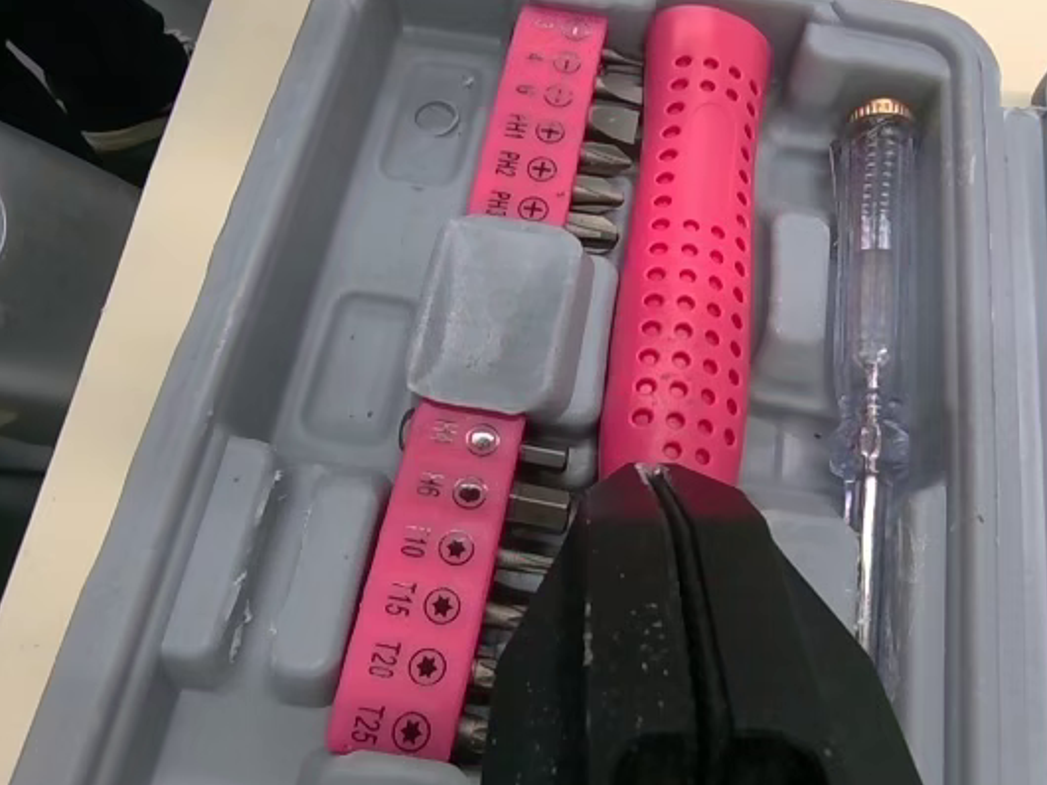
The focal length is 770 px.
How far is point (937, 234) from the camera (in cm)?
12.3
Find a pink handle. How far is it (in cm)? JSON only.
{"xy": [678, 372], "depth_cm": 11.1}
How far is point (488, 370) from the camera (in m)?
0.108
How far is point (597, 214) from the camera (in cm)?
12.7
